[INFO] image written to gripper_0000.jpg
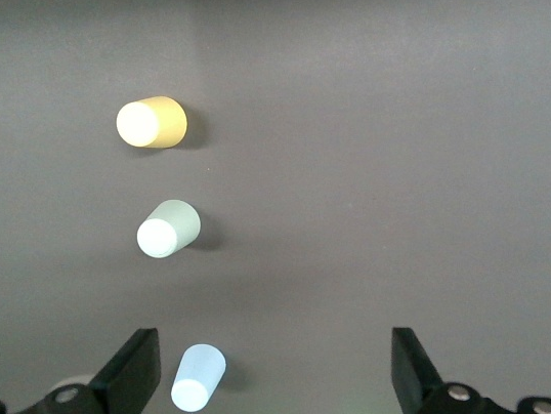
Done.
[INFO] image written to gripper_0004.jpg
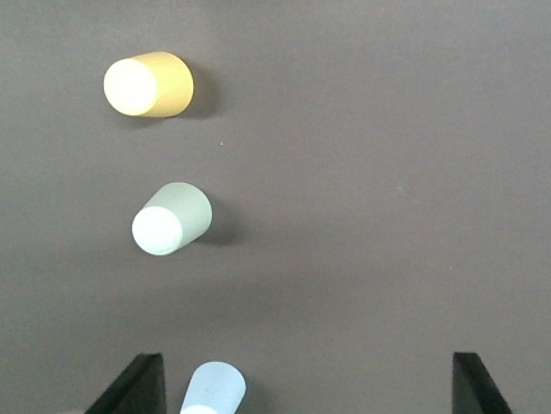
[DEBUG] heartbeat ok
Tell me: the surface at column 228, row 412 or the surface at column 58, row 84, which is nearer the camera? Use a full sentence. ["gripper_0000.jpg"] The nearer to the camera, of the surface at column 228, row 412 and the surface at column 58, row 84, is the surface at column 58, row 84.
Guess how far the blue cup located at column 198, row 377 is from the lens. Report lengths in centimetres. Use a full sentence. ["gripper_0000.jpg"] The camera is separated from the blue cup located at column 198, row 377 by 61.0 cm.
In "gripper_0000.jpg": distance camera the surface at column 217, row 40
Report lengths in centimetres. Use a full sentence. The camera depth at the surface at column 217, row 40 is 56.3 cm.
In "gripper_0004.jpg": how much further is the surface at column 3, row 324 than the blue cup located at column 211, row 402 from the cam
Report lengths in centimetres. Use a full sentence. The depth gap between the blue cup located at column 211, row 402 and the farther surface at column 3, row 324 is 9.7 cm.
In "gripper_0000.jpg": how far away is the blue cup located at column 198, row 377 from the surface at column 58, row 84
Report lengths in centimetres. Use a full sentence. A straight line from the surface at column 58, row 84 to the blue cup located at column 198, row 377 would be 48.7 cm long.
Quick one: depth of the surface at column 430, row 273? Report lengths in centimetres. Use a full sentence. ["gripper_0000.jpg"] Along the camera's viewing axis, the surface at column 430, row 273 is 62.2 cm out.
